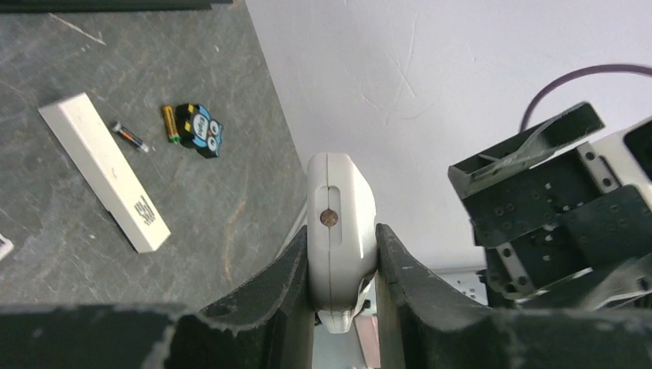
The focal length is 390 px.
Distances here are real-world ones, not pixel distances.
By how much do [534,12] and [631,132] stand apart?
0.463m

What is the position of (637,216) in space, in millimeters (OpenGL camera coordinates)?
(194, -20, -226)

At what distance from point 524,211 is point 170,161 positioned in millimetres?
371

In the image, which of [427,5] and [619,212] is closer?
[619,212]

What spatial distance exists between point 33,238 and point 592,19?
78.1cm

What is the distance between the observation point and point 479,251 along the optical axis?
85.1cm

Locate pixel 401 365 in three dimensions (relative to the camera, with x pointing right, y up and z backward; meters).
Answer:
(0.014, -0.034, -0.072)

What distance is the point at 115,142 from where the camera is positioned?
0.384 m

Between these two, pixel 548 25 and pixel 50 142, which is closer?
pixel 50 142

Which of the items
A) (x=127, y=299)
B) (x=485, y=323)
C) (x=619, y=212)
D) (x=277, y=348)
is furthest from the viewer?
(x=127, y=299)

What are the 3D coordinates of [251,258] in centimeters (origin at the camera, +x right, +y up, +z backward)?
(-11.0, -11.0, -58.5)

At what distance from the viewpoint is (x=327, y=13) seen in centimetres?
68.4

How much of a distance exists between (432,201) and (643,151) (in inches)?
23.05

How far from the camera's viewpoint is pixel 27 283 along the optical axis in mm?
296

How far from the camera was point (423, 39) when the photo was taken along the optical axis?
670mm

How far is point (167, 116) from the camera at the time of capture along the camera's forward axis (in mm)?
447

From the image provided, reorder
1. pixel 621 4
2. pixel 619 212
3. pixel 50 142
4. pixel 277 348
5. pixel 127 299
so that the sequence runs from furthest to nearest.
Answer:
pixel 621 4, pixel 127 299, pixel 50 142, pixel 619 212, pixel 277 348

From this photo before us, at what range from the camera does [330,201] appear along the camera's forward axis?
11.4 centimetres

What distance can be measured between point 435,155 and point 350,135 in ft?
0.579

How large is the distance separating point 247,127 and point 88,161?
304 mm

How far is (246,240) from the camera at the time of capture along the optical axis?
1.892 ft

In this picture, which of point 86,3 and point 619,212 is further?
point 86,3

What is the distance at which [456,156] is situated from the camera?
75.6cm
